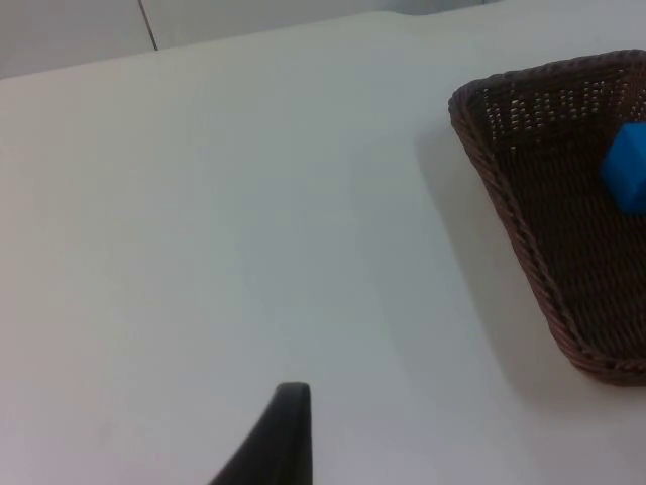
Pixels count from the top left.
camera to pixel (318, 116) longer than camera to pixel (10, 324)? Yes or no?
Yes.
I want to know how far pixel (497, 319) is from the camera. [cm] A rough figure will do.
Pixel (497, 319) sits 40 centimetres from the camera.
In terms of distance from the camera, by what margin does pixel (568, 229) exceed pixel (166, 462)? [cm] A rough figure will do.
Behind pixel (166, 462), at a greater camera distance, sits pixel (568, 229), by 12 centimetres.
In three-dimensional space, how far apart are pixel (166, 462) and pixel (116, 201)? [cm] A rough figure will do.
In the real scene, pixel (166, 462) and pixel (116, 201) are separated by 24 centimetres, point to point.
Let me check the distance from pixel (10, 324) to pixel (59, 169). [cm] A rough figure will do.
The vector from pixel (10, 324) to pixel (59, 169) has a length of 17 centimetres.
From where this photo was taken, how far away is pixel (59, 169)? [cm] A rough figure will do.
The z-distance from the camera to pixel (59, 169) is 55 centimetres.
